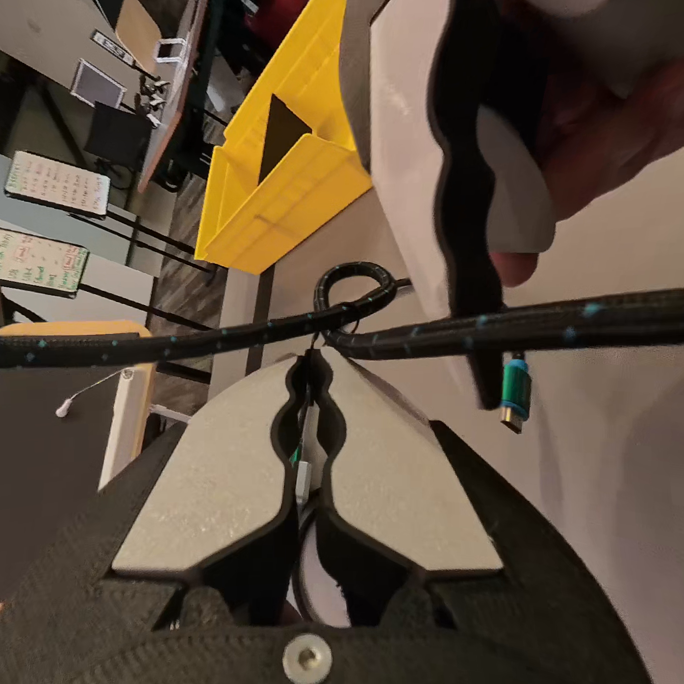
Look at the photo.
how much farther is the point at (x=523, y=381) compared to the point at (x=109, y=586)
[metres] 0.165
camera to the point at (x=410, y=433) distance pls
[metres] 0.090
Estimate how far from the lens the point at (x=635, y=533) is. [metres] 0.201
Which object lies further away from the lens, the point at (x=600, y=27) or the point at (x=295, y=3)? point at (x=295, y=3)
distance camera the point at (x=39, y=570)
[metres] 0.055
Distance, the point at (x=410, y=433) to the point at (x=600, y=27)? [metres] 0.112
